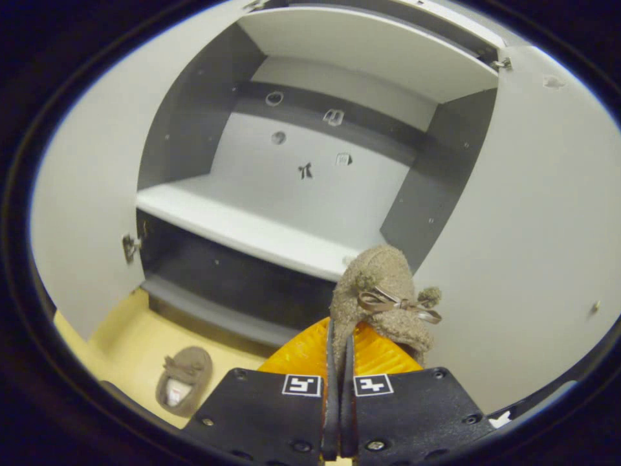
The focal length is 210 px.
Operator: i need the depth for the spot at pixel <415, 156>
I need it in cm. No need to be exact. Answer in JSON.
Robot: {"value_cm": 44}
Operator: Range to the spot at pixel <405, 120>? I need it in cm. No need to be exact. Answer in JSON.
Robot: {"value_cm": 41}
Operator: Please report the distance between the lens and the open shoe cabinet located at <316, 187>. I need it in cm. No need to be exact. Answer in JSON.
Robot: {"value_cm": 51}
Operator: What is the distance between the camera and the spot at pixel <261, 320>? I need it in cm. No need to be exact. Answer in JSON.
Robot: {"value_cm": 36}
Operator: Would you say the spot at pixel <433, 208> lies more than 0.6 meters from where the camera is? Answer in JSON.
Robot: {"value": false}
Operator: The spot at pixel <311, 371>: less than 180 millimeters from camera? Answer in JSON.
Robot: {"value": true}
